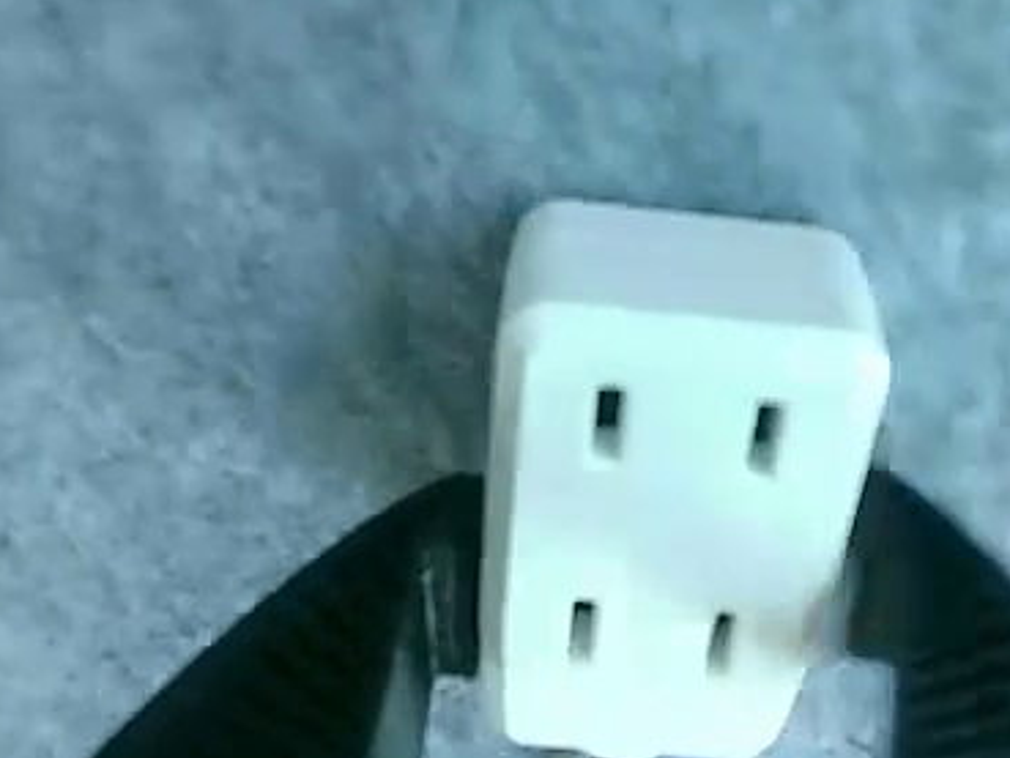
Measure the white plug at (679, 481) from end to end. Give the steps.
Actual size ≈ 4.9 cm
Endpoints: (651, 755), (708, 216)
Size in the image = √((708 − 651)² + (755 − 216)²) = 542 px
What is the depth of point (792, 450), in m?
0.09
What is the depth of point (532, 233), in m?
0.10
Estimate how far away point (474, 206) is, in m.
0.11
